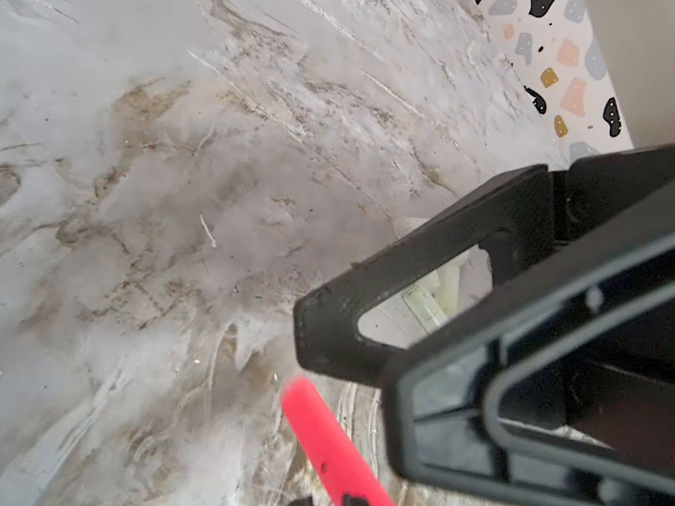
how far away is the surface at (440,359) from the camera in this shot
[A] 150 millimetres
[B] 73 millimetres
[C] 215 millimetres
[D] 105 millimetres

[B]

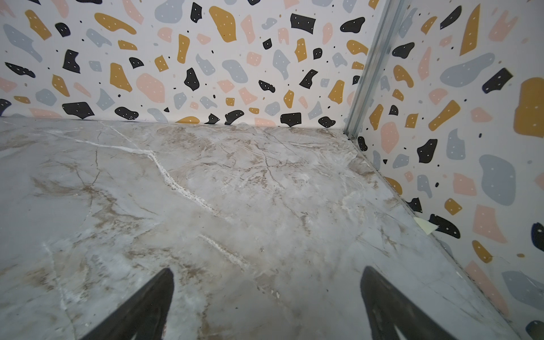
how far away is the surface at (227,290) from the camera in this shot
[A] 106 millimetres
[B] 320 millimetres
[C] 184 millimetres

[C]

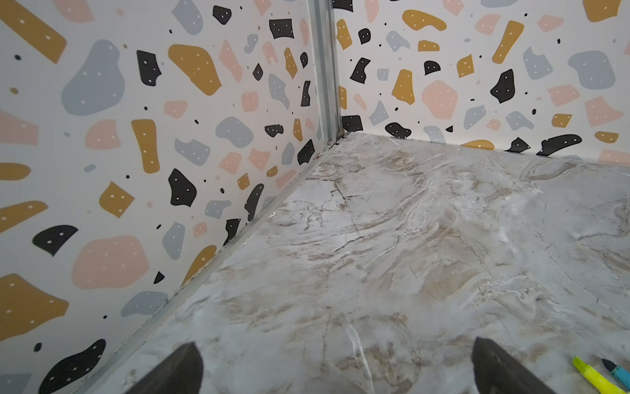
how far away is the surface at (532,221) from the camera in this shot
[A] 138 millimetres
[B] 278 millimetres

[B]

